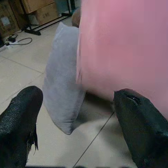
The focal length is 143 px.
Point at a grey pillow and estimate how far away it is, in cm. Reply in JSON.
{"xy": [61, 78], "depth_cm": 51.4}
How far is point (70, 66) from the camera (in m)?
0.48
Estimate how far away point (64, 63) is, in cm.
48.9
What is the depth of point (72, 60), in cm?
46.7
